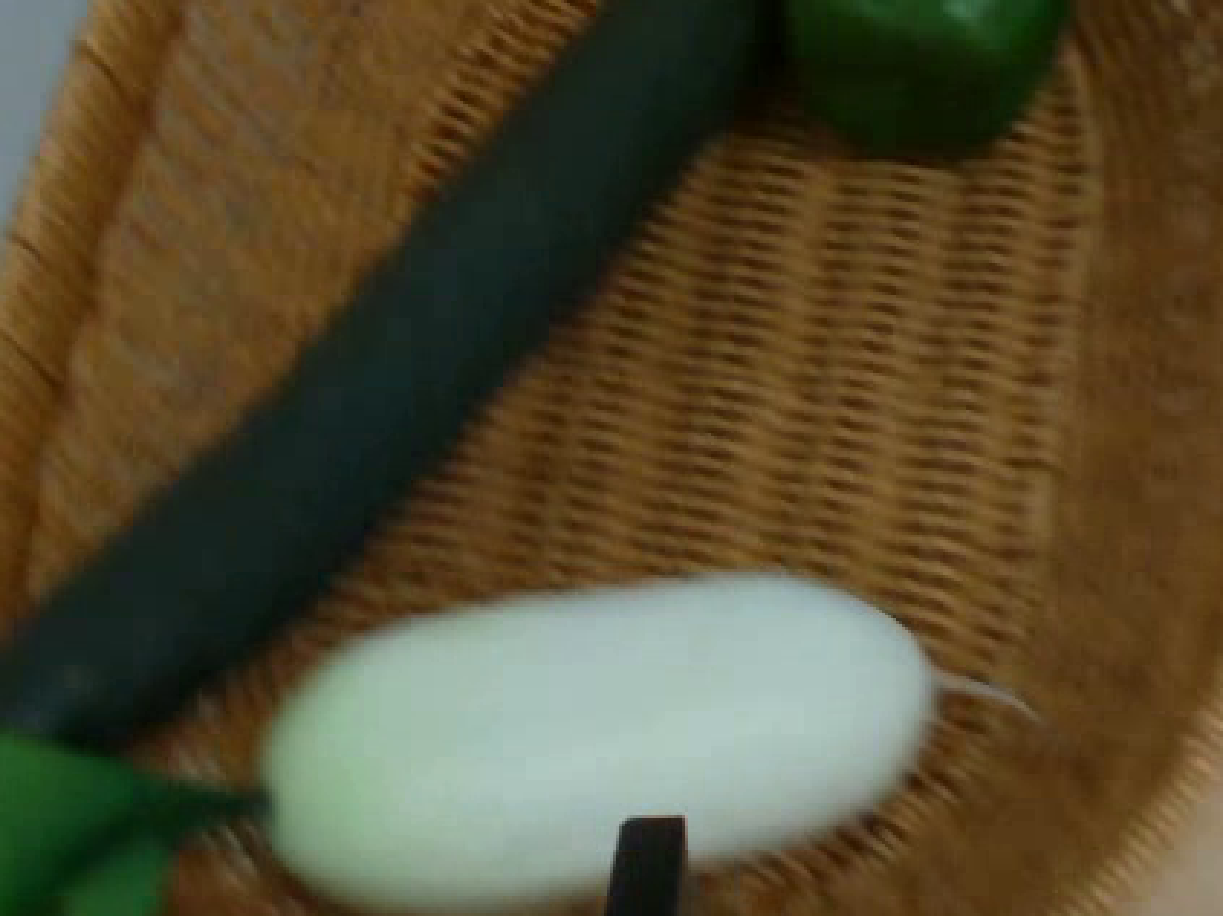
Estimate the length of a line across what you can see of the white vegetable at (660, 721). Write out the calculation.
True size ≈ 13.1 cm
Endpoints: (268, 811), (928, 661)
Size in pixels = √((928 − 268)² + (811 − 661)²) = 677 px
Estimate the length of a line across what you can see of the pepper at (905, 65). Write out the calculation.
True size ≈ 6.0 cm
Endpoints: (790, 65), (1050, 65)
Size in pixels = 1050 − 790 = 260 px
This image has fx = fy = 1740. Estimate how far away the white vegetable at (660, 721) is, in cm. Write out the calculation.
Distance from the camera = focal length × true size ÷ size in pixels = 1740 × 13.1 ÷ 677 = 33.7 cm
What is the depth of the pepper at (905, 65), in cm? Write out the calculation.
Distance from the camera = focal length × true size ÷ size in pixels = 1740 × 6.0 ÷ 260 = 40.2 cm
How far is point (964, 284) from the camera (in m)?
0.419
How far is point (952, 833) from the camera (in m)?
0.367
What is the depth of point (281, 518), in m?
0.347
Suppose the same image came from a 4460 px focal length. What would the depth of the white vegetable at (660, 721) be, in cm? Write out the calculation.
Distance from the camera = focal length × true size ÷ size in pixels = 4460 × 13.1 ÷ 677 = 86.3 cm
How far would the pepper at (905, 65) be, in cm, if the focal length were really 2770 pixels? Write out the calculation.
Distance from the camera = focal length × true size ÷ size in pixels = 2770 × 6.0 ÷ 260 = 63.9 cm
